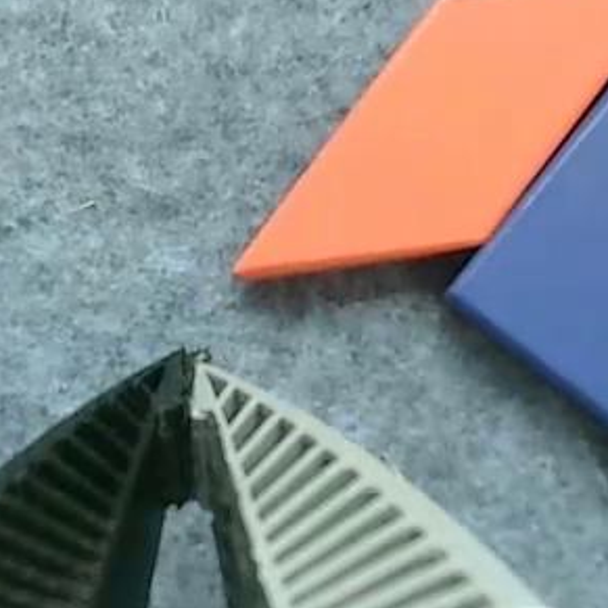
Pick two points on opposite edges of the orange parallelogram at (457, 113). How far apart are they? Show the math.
Actual size: about 2.5 cm
Edge pixels: (389, 61), (536, 174)
Apparent size = sqrt((536 - 389)^2 + (174 - 61)^2) = 185 px
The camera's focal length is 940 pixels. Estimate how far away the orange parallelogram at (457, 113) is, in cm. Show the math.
Depth = focal length * actual size / apparent size = 940 * 2.5 / 185 = 12.7 cm
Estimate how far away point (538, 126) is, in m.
0.12
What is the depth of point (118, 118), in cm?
14.1
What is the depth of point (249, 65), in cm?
14.0
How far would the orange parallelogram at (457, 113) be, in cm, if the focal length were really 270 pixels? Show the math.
Depth = focal length * actual size / apparent size = 270 * 2.5 / 185 = 3.6 cm
